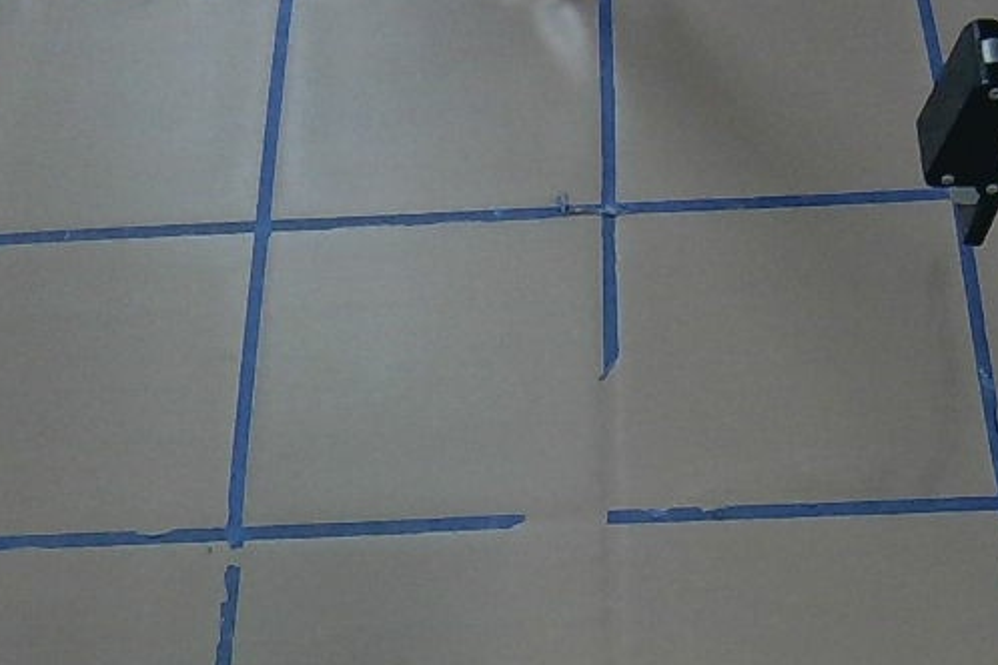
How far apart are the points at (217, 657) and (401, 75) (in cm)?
46.6
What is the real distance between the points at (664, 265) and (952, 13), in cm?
31.2
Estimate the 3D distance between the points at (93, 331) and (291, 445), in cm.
17.3
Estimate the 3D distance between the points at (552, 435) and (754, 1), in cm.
39.3
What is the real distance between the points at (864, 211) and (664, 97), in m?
0.175
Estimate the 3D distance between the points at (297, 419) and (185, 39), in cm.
35.8
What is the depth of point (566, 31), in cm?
104.8
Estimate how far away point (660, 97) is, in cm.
102.5
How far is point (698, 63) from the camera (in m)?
1.036
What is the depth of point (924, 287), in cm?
94.3
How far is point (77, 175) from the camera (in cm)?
102.6
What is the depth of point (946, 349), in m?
0.921
